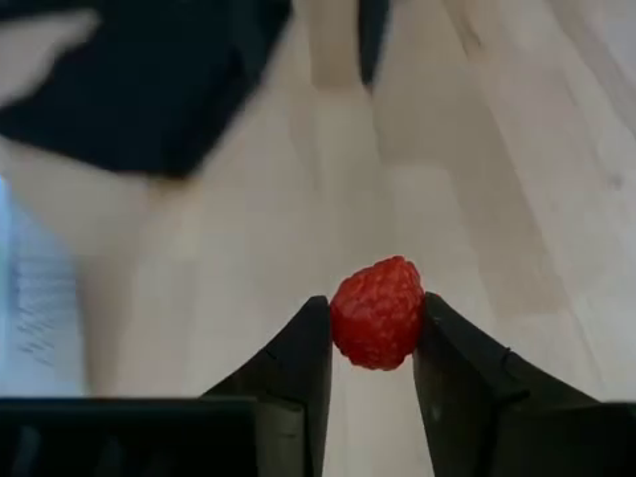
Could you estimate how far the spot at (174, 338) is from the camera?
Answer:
Roughly 27.0 centimeters
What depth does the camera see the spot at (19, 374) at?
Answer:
Roughly 20.4 centimeters
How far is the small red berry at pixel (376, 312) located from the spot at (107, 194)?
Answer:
Roughly 31.5 centimeters
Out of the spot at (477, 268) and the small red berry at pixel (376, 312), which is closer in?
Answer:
The small red berry at pixel (376, 312)
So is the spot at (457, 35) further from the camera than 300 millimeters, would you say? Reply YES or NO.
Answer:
YES
